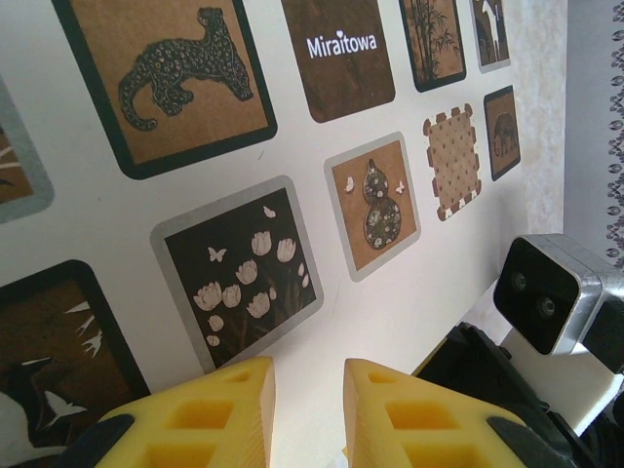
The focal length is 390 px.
From the camera, how far is point (183, 385)? Round it. Answer in a sentence. Answer: Relative to the camera, point (183, 385) sits at a depth of 7 cm.
What's the distance between point (110, 124) and point (23, 270)? Round it. Answer in a sentence. Answer: A straight line from point (110, 124) to point (23, 270) would be 3 cm long.
Point (604, 285) and point (23, 270): which is further from the camera? Answer in a sentence. Answer: In terms of distance to the camera, between point (604, 285) and point (23, 270) the larger belongs to point (604, 285).
